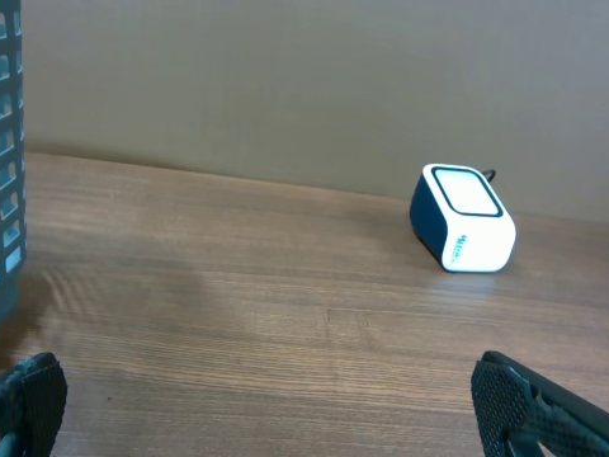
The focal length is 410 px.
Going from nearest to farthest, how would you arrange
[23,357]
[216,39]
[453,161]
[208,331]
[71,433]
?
[71,433] < [23,357] < [208,331] < [216,39] < [453,161]

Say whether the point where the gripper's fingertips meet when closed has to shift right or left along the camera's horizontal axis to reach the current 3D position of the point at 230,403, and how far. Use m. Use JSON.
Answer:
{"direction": "left", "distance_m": 0.043}

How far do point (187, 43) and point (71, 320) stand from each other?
1.242ft

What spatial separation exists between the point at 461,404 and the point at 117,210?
16.02 inches

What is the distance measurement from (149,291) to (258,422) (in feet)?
0.525

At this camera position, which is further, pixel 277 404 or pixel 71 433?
pixel 277 404

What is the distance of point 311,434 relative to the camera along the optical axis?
10.83 inches

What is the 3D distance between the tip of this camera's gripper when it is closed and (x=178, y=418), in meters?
0.206

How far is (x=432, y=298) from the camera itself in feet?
1.442

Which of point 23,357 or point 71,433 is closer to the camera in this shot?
point 71,433

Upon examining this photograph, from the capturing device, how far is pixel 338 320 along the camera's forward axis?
0.380 meters

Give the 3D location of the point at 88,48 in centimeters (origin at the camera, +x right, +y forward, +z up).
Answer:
(-28.4, 51.7, 23.6)

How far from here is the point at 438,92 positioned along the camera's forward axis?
22.92 inches

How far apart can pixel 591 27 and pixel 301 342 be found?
549 millimetres

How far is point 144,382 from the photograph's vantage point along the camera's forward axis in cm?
28.1

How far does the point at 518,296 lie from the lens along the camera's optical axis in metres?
0.474

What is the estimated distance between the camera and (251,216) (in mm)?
523

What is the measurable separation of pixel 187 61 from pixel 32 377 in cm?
53.2

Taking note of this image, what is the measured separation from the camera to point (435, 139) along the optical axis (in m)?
0.618

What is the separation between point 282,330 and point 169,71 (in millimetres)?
388

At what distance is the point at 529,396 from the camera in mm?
78

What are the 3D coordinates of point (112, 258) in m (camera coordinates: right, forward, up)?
(-0.191, 0.394, -0.030)

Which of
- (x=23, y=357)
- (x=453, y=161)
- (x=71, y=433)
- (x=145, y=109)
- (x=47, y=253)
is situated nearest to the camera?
(x=71, y=433)

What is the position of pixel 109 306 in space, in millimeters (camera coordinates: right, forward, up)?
(-166, 337, -66)

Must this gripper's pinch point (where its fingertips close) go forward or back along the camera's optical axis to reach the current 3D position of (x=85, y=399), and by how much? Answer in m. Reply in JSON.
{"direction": "forward", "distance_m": 0.167}

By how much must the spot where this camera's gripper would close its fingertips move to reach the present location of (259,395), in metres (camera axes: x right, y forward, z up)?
(-0.024, 0.198, -0.086)

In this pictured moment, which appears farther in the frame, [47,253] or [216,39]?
[216,39]
